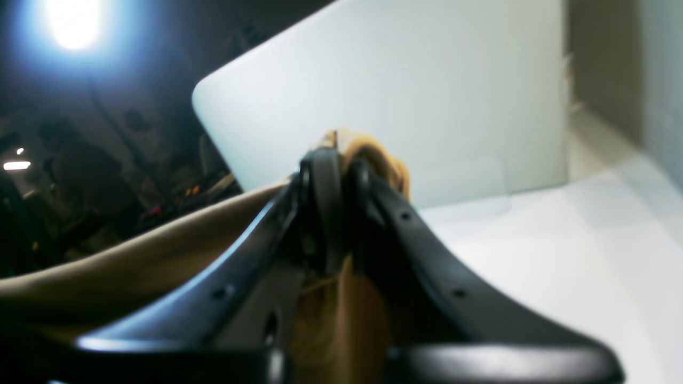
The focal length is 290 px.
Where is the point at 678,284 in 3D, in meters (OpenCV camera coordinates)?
(0.413, 0.113, 0.349)

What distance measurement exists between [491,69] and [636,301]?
379mm

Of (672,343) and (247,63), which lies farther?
(247,63)

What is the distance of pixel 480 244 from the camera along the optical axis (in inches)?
20.80

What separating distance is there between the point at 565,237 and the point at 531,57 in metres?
0.29

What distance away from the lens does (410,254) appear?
0.223 feet

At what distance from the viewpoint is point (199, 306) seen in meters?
0.06

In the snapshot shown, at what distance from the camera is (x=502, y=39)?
1.497 feet

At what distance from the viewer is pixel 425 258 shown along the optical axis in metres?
0.07

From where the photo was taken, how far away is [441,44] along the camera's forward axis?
18.98 inches

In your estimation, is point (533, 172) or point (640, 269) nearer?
point (640, 269)

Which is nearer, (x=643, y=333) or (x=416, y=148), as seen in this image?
(x=643, y=333)

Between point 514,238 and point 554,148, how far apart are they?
17.6cm

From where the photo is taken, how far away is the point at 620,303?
1.175 ft

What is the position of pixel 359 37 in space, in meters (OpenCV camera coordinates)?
(0.031, -0.271, 0.510)

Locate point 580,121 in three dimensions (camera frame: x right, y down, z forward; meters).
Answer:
(0.611, -0.181, 0.744)

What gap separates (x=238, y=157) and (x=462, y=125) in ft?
1.69

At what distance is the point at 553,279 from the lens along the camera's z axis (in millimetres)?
418

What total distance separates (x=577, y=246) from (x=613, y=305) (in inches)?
4.31

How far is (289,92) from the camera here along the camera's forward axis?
1.961ft

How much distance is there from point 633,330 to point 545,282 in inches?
4.10
